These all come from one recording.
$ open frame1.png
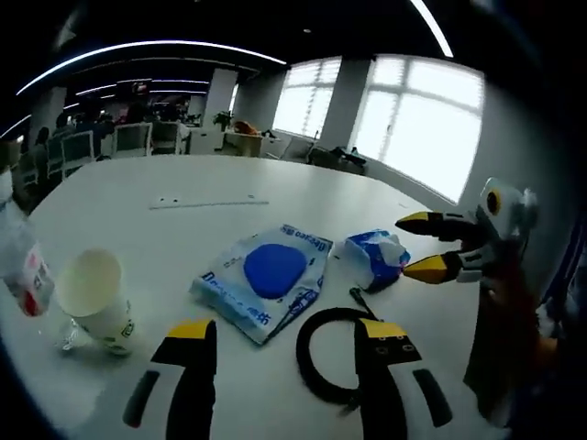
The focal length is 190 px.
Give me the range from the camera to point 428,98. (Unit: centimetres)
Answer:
The range from the camera to point 428,98 is 150.9 centimetres.
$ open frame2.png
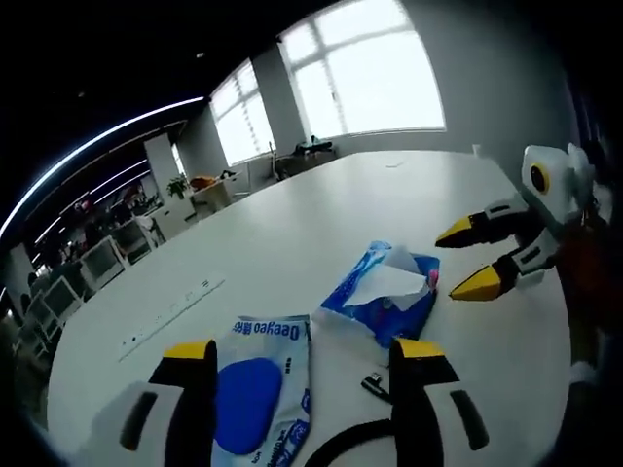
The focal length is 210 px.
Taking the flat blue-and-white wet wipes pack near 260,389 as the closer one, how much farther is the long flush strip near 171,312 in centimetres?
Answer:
The extra depth of the long flush strip near 171,312 over the flat blue-and-white wet wipes pack near 260,389 is 16.1 centimetres.
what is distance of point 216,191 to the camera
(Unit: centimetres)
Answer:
The distance from the camera to point 216,191 comes out to 304.1 centimetres.
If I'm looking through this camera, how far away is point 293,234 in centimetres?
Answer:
The distance from the camera to point 293,234 comes out to 48.6 centimetres.
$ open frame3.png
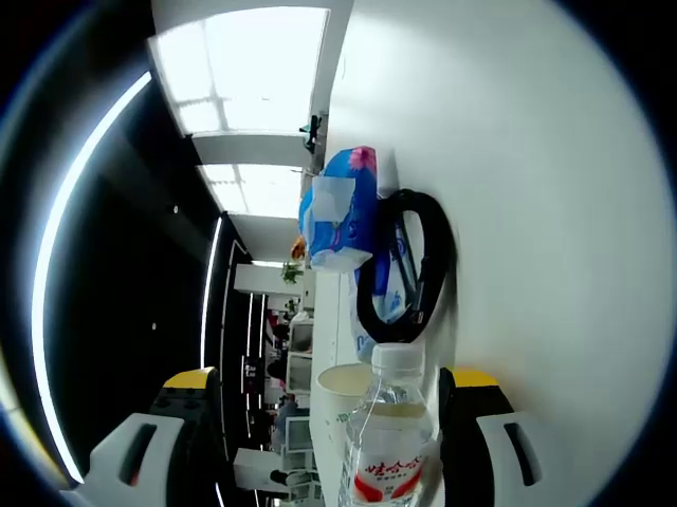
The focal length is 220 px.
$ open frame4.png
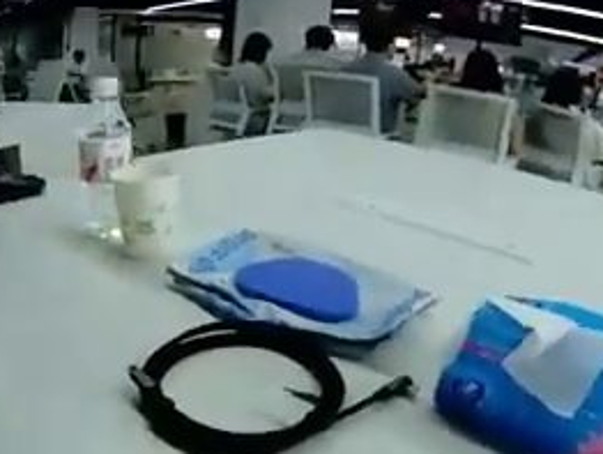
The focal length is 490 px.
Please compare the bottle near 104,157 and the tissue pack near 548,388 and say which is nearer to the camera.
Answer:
Between the bottle near 104,157 and the tissue pack near 548,388, the one more in the foreground is the tissue pack.
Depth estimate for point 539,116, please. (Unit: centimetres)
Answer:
From the viewpoint of this photo, point 539,116 is 275.6 centimetres away.
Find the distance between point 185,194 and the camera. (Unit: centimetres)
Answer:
The estimated depth of point 185,194 from the camera is 69.9 centimetres.
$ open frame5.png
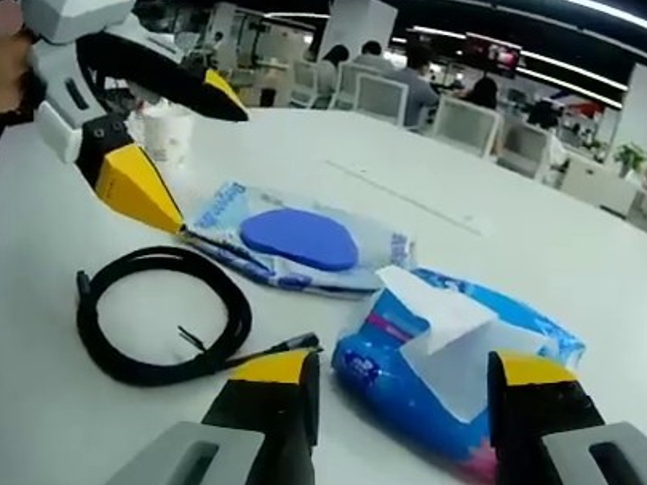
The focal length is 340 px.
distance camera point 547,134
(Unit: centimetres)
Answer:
The picture puts point 547,134 at a depth of 229.4 centimetres.
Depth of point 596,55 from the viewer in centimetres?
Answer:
Point 596,55 sits 329.8 centimetres from the camera.
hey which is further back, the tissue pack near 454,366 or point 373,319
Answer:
Of the tissue pack near 454,366 and point 373,319, the more remote from the camera is point 373,319.
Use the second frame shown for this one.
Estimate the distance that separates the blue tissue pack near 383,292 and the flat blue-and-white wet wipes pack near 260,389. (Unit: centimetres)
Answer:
The distance separating the blue tissue pack near 383,292 and the flat blue-and-white wet wipes pack near 260,389 is roughly 14.6 centimetres.
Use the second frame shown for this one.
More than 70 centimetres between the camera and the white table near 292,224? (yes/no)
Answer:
No
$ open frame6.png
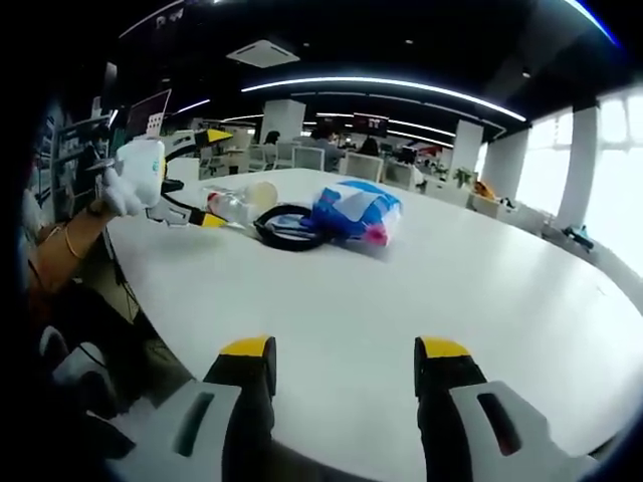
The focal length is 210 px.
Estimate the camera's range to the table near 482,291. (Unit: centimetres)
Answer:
Seen from the camera, the table near 482,291 lies at a depth of 27.2 centimetres.
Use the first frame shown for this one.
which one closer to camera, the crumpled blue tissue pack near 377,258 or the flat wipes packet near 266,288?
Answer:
Between the flat wipes packet near 266,288 and the crumpled blue tissue pack near 377,258, the nearer to the camera turns out to be the flat wipes packet.
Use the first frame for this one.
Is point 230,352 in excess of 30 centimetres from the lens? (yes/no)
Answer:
No
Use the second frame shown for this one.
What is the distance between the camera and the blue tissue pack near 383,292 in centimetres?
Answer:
The blue tissue pack near 383,292 sits 15.8 centimetres from the camera.
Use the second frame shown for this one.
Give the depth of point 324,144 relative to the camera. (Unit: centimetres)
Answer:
Measured from the camera, point 324,144 is 219.3 centimetres away.
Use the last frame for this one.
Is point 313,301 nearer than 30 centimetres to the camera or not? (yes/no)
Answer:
Yes
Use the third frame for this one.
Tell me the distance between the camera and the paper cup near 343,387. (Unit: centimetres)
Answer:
The camera depth at the paper cup near 343,387 is 17.6 centimetres.
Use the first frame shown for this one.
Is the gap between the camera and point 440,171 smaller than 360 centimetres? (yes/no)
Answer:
Yes
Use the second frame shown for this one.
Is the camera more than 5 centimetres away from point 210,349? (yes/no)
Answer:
Yes
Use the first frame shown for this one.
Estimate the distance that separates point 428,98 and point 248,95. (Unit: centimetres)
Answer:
Measured in 3D, the distance from point 428,98 to point 248,95 is 529.4 centimetres.
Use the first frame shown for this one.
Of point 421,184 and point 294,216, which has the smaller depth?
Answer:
Depth-wise, of point 421,184 and point 294,216, the nearer is point 294,216.
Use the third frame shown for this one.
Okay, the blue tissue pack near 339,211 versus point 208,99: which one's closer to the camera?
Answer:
Out of the blue tissue pack near 339,211 and point 208,99, closest to the camera is the blue tissue pack near 339,211.
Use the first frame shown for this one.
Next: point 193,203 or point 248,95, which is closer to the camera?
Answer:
Between point 193,203 and point 248,95, the one that comes first in depth is point 193,203.
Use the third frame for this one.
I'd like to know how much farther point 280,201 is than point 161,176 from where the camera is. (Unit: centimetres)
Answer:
The difference in camera distance, point 280,201 minus point 161,176, is 200.6 centimetres.
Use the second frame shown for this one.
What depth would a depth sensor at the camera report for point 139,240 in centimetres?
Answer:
From where the picture was taken, point 139,240 is about 201.6 centimetres away.
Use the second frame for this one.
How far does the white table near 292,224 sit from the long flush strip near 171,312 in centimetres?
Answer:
In the real scene, the long flush strip near 171,312 and the white table near 292,224 are separated by 36.9 centimetres, point to point.
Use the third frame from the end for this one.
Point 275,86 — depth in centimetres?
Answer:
From the look of it, point 275,86 is 341.1 centimetres from the camera.
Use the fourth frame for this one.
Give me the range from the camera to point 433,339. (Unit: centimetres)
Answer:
Point 433,339 has a depth from the camera of 36.5 centimetres.
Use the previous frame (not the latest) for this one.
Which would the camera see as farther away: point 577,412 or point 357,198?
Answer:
Of point 577,412 and point 357,198, the one sitting further away is point 357,198.
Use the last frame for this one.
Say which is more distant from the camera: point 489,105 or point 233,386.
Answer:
Comparing point 489,105 with point 233,386, the object at greater depth is point 489,105.
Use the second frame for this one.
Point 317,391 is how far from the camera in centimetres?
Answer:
The distance from the camera to point 317,391 is 16.1 centimetres.
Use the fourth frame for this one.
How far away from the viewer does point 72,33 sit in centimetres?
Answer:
The distance from the camera to point 72,33 comes out to 491.6 centimetres.
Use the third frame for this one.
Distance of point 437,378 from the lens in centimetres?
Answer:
The z-distance from the camera to point 437,378 is 12.7 centimetres.
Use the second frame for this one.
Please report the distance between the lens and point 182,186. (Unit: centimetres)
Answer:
Point 182,186 is at a depth of 292.9 centimetres.
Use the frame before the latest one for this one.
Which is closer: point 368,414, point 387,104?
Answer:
Checking point 368,414 against point 387,104, the one with less depth is point 368,414.
